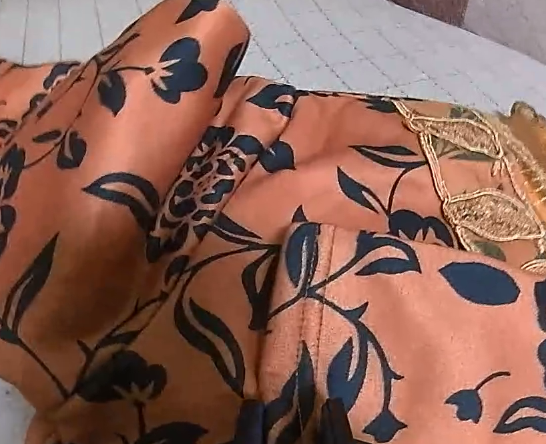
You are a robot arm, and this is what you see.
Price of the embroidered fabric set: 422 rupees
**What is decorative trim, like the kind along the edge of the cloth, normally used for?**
It is normally used to decorate the edges of clothing or other fabric items.

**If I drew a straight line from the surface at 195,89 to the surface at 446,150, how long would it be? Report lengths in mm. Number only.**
121

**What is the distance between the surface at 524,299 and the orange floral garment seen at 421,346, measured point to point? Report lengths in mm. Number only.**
52

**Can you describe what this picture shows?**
A close-up of orange fabric with a dark floral and leaf print and gold embroidered trim, lying folded on a pale surface marked with lines.

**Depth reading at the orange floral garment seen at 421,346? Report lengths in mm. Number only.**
130

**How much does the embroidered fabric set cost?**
422 rupees

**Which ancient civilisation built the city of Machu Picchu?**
The Inca

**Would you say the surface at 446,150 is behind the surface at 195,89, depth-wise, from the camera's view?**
Yep

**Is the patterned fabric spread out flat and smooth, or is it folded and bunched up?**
It is folded and bunched up.

